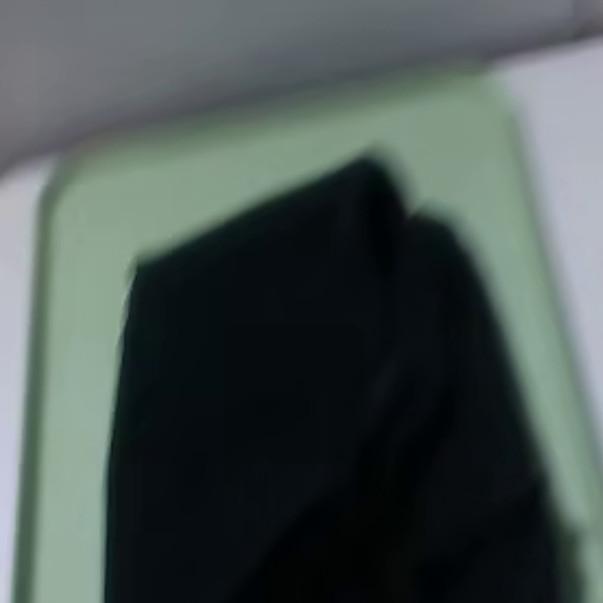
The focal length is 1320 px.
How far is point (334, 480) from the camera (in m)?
0.51
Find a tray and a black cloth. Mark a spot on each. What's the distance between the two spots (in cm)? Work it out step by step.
Tray: pixel (118, 199), depth ≈ 70.8 cm
Black cloth: pixel (331, 543), depth ≈ 50.4 cm
Difference in the image plane ≈ 20.3 cm
Depth difference = 70.8 - 50.4 = 20.4 cm
Straight-line distance = √(difference in the image plane² + depth difference²) = √(20.3² + 20.4²) = 28.8 cm
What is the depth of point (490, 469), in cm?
52.8
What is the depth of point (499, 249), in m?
0.62
